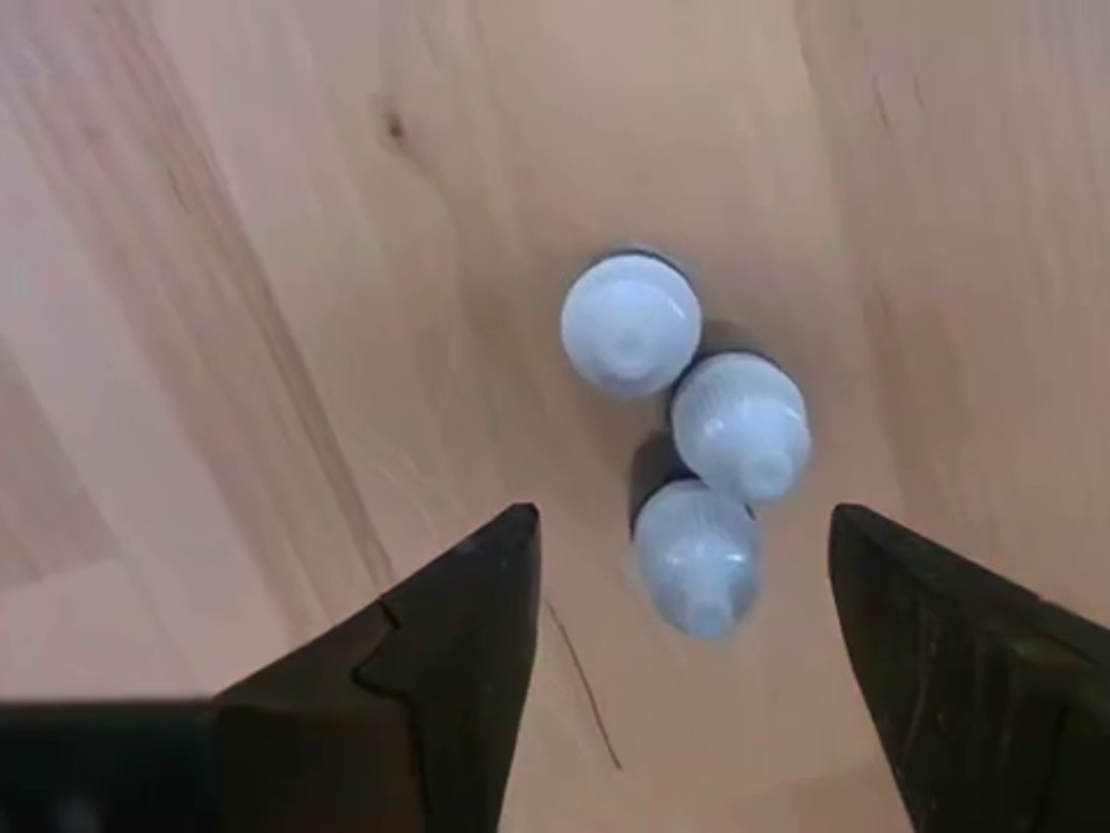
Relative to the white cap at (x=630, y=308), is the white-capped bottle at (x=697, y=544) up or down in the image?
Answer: down
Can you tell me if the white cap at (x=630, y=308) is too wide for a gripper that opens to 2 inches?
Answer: nope
